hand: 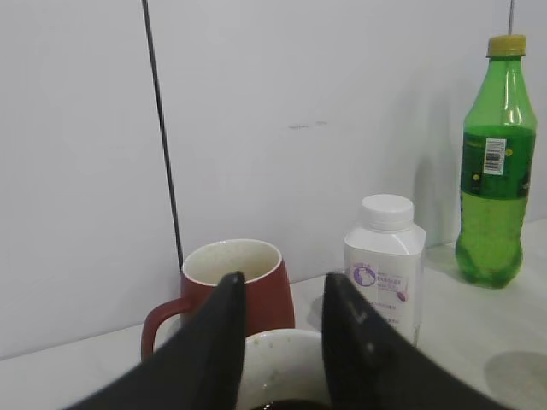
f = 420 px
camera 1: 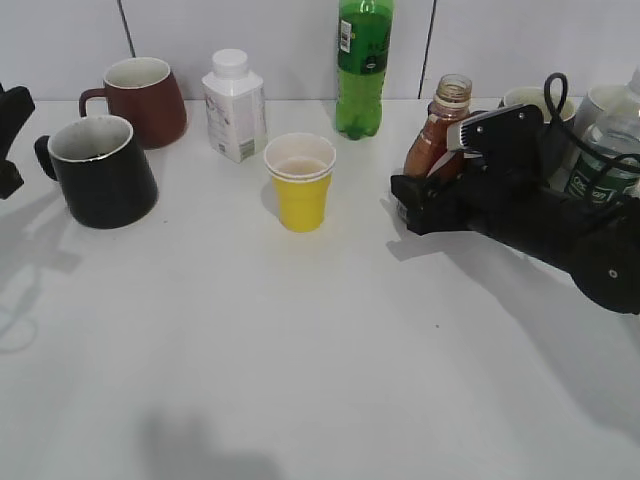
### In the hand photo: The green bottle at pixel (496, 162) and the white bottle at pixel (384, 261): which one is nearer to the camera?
the white bottle

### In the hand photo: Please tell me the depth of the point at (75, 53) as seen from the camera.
327 mm

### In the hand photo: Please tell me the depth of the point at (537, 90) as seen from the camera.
517 mm

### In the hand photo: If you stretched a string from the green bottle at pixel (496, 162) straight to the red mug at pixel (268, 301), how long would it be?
243 mm

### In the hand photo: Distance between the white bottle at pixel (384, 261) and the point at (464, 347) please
103 mm

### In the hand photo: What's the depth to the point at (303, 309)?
396 mm

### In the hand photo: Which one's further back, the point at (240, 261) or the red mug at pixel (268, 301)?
the point at (240, 261)

